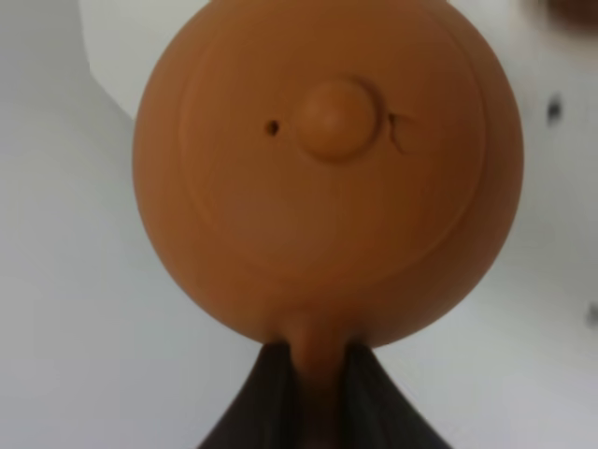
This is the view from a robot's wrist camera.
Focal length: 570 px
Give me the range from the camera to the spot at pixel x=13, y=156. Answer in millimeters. 531
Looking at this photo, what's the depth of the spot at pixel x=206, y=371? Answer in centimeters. 48.4
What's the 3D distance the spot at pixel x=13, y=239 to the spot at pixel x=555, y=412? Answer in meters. 0.443
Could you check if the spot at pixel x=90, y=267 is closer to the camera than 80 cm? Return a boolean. true
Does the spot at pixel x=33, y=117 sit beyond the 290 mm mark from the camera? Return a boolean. true
